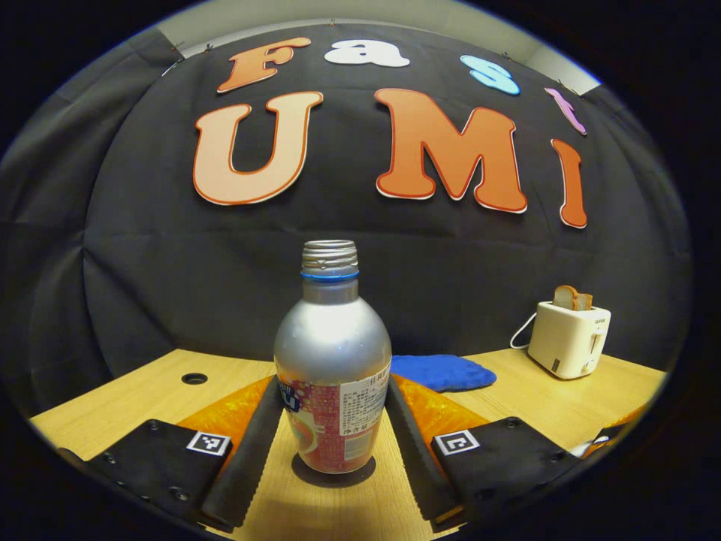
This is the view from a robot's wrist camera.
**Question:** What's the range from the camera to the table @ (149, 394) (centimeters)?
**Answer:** Approximately 23 cm

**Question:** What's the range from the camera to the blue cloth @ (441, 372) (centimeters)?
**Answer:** Approximately 38 cm

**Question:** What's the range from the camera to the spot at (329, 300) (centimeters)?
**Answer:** Approximately 10 cm

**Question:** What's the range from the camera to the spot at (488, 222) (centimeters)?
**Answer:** Approximately 45 cm

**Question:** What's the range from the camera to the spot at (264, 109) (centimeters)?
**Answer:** Approximately 38 cm

